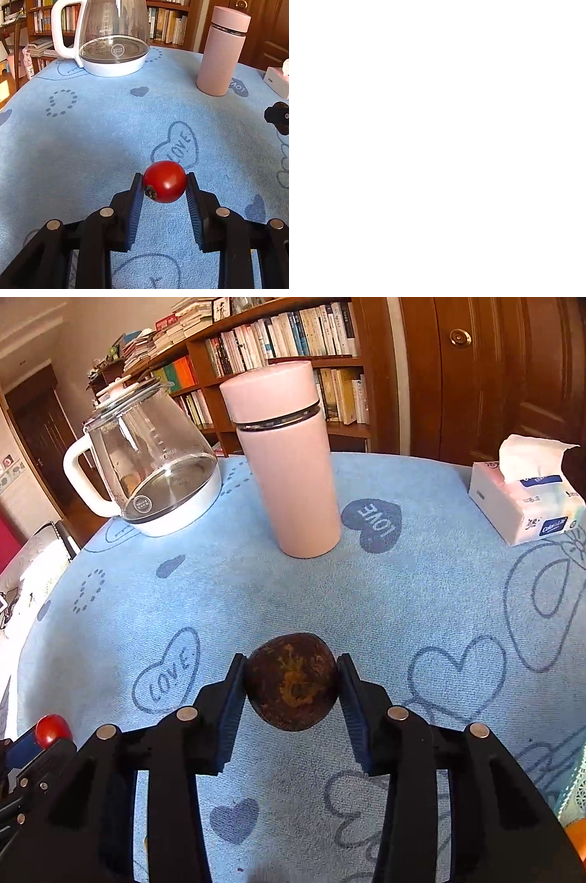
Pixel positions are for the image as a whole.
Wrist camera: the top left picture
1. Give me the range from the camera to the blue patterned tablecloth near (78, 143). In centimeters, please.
Close to 20.5 cm.
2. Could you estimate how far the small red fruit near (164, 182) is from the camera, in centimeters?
Its depth is about 10.7 cm.
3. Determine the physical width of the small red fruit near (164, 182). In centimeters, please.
The small red fruit near (164, 182): about 2.8 cm.
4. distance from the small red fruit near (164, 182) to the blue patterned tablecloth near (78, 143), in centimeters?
Looks like 14.5 cm.
